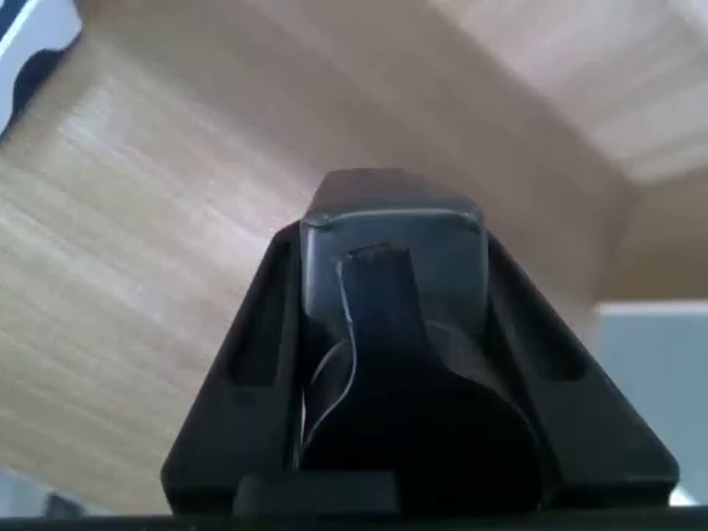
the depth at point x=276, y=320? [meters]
approx. 0.097 meters
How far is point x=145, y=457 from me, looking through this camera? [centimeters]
approx. 30.8 centimeters
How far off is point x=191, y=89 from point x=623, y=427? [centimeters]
approx. 33.9 centimeters
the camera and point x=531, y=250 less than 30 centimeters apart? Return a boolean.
false
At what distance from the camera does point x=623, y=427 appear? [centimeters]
approx. 7.3 centimeters
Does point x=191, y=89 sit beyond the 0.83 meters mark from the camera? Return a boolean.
false
